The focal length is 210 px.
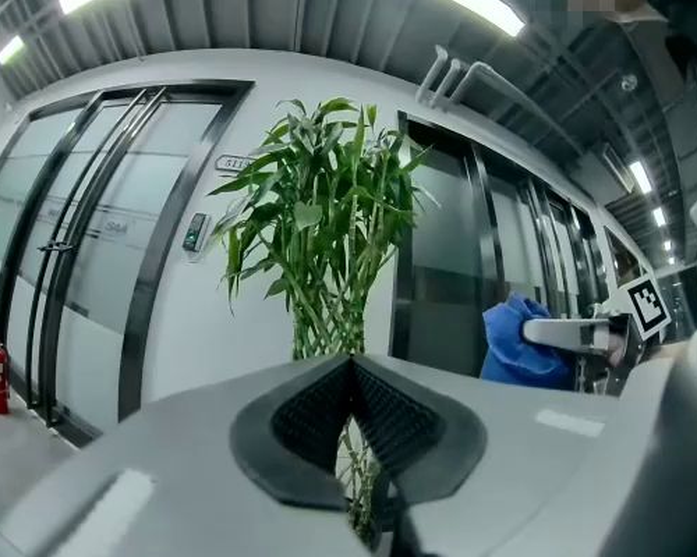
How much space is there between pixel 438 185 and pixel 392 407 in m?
1.58

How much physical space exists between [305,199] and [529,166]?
2.54 metres

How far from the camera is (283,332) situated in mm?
875

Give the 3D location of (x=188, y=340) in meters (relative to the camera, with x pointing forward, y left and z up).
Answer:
(0.777, 0.685, -0.286)

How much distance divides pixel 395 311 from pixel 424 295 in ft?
0.81

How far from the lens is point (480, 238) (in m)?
1.30

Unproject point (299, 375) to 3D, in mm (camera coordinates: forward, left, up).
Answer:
(90, 22, -44)

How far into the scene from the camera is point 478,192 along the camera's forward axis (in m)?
1.34

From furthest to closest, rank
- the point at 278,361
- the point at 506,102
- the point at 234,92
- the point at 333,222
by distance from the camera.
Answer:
the point at 506,102 > the point at 234,92 > the point at 278,361 > the point at 333,222

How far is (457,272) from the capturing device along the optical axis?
1221 mm

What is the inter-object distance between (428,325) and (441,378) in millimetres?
1101

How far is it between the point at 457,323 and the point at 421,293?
0.30 m

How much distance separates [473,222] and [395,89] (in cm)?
136.1

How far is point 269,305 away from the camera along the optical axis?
88.3cm

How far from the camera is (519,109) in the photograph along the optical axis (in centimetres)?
146.2

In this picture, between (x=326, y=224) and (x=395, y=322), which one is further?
(x=395, y=322)

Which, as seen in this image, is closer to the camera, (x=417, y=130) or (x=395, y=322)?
(x=395, y=322)

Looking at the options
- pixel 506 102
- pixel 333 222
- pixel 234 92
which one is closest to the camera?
pixel 333 222

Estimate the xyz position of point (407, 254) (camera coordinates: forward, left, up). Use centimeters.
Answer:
(106.3, -30.8, 12.4)

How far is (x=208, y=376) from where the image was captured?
769mm

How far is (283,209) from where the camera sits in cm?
54.3

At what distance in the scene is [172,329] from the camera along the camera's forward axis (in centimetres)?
76.7

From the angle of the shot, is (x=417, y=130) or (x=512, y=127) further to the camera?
(x=512, y=127)
